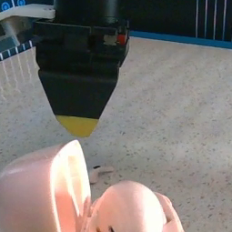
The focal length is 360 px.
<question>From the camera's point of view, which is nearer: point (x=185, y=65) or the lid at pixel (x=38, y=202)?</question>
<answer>The lid at pixel (x=38, y=202)</answer>
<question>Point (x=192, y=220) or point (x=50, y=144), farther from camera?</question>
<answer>Point (x=50, y=144)</answer>
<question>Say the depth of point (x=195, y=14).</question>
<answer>688 millimetres</answer>
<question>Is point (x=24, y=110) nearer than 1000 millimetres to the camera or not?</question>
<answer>Yes</answer>
